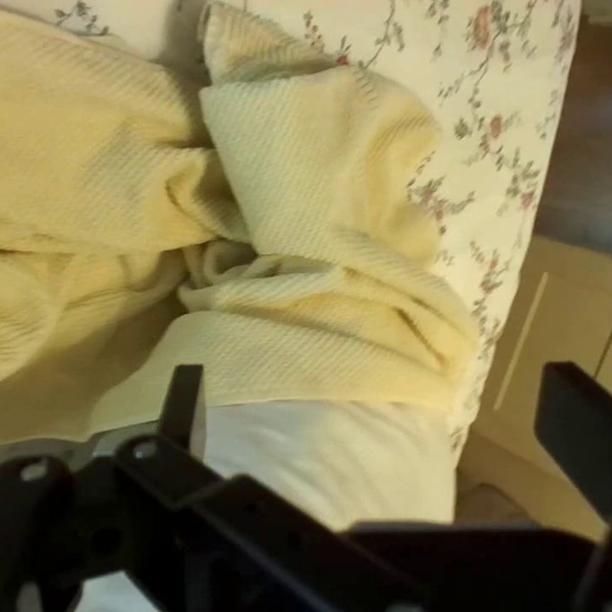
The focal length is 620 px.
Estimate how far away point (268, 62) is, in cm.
44.5
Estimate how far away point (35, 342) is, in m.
0.438
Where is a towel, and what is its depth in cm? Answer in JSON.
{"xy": [29, 222], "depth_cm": 41.0}
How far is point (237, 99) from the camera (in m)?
0.397
